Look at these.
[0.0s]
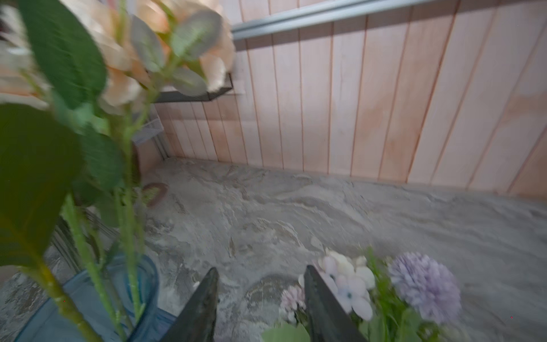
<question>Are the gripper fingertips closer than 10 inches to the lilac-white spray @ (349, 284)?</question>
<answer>yes</answer>
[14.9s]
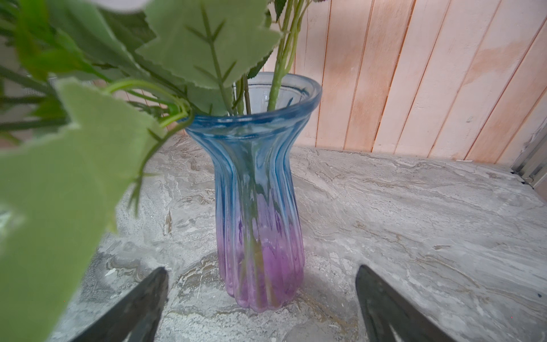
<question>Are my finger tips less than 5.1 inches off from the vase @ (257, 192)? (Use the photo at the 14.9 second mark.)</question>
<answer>yes</answer>
